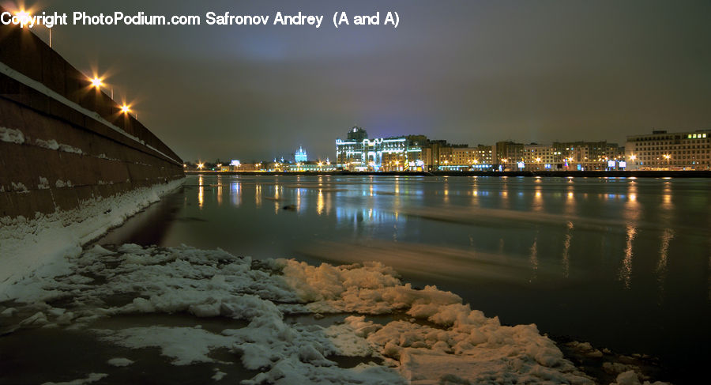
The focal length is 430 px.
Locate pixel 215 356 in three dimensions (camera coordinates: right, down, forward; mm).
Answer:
(-1261, 1471, 3895)

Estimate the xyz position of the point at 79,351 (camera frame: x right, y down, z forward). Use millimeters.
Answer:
(-2415, 1389, 3787)

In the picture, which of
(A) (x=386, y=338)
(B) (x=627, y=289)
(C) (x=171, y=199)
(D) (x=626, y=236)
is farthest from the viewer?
(C) (x=171, y=199)

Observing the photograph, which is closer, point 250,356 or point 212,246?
point 250,356

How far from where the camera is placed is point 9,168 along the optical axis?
6695 mm

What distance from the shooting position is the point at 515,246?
11.1 m

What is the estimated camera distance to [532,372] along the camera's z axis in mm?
3920

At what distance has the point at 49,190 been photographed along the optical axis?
8352 mm

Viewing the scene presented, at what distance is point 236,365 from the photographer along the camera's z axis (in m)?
3.72

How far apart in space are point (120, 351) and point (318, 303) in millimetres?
2589

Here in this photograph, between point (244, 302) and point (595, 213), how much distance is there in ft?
66.7

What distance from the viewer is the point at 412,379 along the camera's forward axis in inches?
144

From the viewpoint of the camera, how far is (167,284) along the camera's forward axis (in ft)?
20.5

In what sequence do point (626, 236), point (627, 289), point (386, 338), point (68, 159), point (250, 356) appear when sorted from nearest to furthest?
point (250, 356), point (386, 338), point (627, 289), point (68, 159), point (626, 236)

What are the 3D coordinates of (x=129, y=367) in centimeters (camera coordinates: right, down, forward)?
(-184, 142, 352)

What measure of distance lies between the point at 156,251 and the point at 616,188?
5750 centimetres

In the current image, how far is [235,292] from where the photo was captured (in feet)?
20.2

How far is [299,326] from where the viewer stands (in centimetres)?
495

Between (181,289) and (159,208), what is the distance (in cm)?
1761

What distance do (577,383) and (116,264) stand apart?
731 cm

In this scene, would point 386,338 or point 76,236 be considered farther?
point 76,236

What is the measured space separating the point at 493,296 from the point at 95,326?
5.17 m

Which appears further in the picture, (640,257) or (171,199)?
(171,199)
